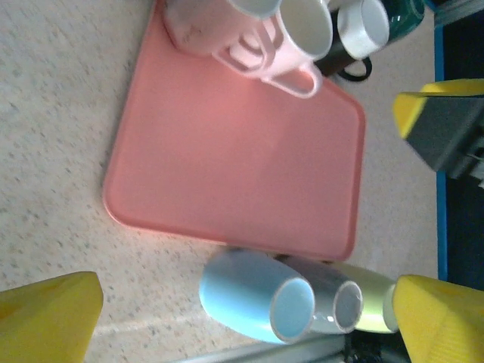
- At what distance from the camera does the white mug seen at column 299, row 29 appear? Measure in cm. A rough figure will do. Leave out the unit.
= 32
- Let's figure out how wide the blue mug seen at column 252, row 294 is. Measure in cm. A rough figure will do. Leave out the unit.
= 7
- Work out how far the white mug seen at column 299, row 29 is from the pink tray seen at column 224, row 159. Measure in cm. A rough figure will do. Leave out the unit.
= 17
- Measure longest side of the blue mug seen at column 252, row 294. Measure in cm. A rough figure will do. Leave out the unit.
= 12
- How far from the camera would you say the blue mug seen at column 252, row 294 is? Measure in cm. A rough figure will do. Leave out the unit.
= 26
